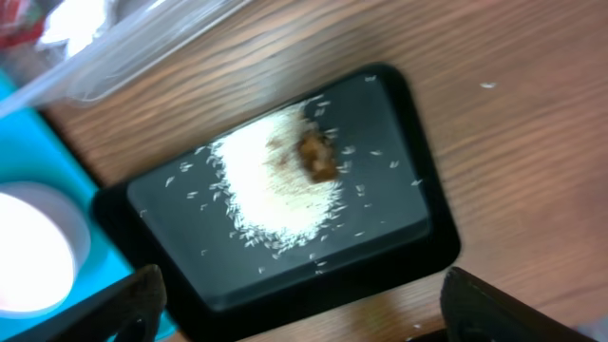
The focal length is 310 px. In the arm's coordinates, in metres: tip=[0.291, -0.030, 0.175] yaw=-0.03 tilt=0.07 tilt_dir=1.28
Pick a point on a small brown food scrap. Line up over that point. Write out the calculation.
Small brown food scrap: at (315, 150)
Going straight down, the gripper lands at: (299, 138)
Offset right in the picture ≈ 0.013 m
Offset up in the picture ≈ -0.008 m
Picture right, in the arm's axes = (cos(yaw), sin(yaw)) = (cos(-0.03), sin(-0.03)) = (1.000, -0.030)
Picture up, in the arm's axes = (-sin(yaw), cos(yaw)) = (0.030, 1.000)
Move = offset right · picture right + offset up · picture up = 0.013 · (1.000, -0.030) + (-0.008) · (0.030, 1.000) = (0.013, -0.008) m
Target = tip + move = (0.291, -0.030) + (0.013, -0.008) = (0.304, -0.038) m
Length of the move = √(0.013² + (-0.008)²) = 0.015 m
Already lined up (within 0.02 m)? 0.015 < 0.02, so yes
